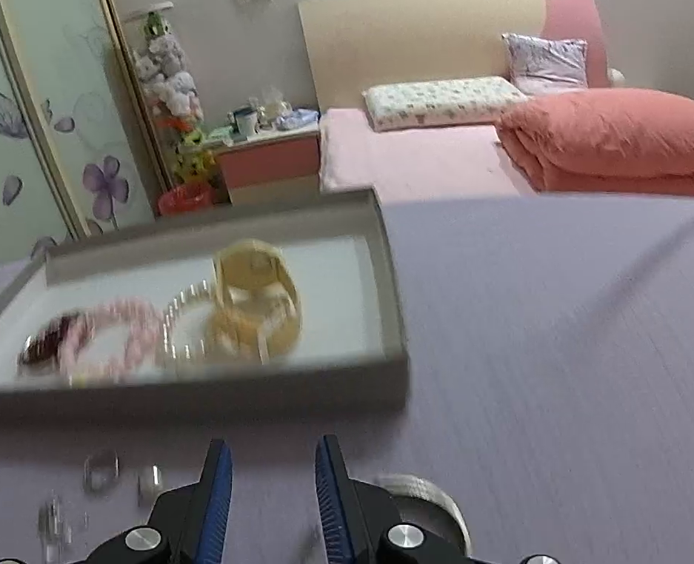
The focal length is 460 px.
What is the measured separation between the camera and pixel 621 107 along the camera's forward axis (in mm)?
992

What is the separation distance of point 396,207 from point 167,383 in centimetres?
27.1

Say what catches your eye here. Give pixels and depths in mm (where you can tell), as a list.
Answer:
- purple cloth [609, 419]: 188 mm
- silver bangle [412, 504]

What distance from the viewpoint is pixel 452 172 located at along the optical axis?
1286 millimetres

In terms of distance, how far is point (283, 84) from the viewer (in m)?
2.046

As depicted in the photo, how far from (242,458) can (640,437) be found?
0.192 m

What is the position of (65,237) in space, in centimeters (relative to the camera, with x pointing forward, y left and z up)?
(142.7, 100.4, 18.9)

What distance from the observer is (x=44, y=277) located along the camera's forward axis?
0.378m

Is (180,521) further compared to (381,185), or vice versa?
(381,185)

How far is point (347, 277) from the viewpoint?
31.7cm

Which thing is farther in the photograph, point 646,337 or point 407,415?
point 646,337

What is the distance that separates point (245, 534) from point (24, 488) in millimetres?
135

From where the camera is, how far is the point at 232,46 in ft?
6.344

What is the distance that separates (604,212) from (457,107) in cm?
142.6

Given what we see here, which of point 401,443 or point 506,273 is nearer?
point 401,443

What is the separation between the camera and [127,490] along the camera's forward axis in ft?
0.604

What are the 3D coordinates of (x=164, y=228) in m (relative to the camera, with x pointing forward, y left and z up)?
(0.380, 0.159, 0.050)

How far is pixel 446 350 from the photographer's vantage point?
24.5 centimetres
